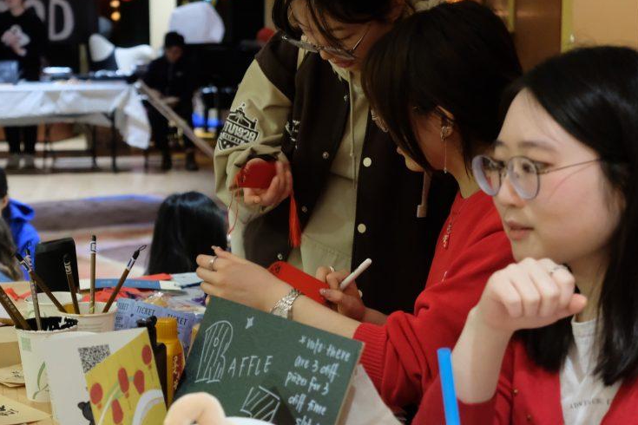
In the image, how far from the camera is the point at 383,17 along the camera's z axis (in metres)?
1.93

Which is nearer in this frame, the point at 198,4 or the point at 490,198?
the point at 490,198

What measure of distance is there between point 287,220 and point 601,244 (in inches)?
42.9

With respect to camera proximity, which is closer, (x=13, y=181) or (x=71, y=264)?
(x=71, y=264)

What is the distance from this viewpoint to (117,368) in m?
1.24

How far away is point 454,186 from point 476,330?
2.67 ft

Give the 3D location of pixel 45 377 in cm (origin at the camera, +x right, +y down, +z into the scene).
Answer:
(-44, 27, 173)

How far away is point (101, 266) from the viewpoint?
5.75m

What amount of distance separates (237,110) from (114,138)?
774 cm

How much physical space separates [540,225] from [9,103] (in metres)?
8.40

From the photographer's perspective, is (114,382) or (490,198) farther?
(490,198)

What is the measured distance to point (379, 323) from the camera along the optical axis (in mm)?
1862

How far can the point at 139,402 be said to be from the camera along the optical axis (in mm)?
1271

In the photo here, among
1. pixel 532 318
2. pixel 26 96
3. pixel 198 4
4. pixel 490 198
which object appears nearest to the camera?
pixel 532 318

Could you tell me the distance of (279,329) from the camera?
129 centimetres

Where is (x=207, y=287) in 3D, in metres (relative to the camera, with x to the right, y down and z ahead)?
(-0.17, 0.11, 1.62)

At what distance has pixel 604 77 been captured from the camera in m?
1.22

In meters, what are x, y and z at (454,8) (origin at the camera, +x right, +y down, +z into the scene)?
(0.20, -0.30, 1.61)

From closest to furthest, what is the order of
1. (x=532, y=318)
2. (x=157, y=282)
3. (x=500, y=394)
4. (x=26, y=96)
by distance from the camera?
1. (x=532, y=318)
2. (x=500, y=394)
3. (x=157, y=282)
4. (x=26, y=96)

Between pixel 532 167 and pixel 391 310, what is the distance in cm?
90

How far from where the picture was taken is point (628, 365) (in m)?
1.23

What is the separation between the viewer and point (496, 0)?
7491mm

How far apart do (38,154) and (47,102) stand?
2251mm
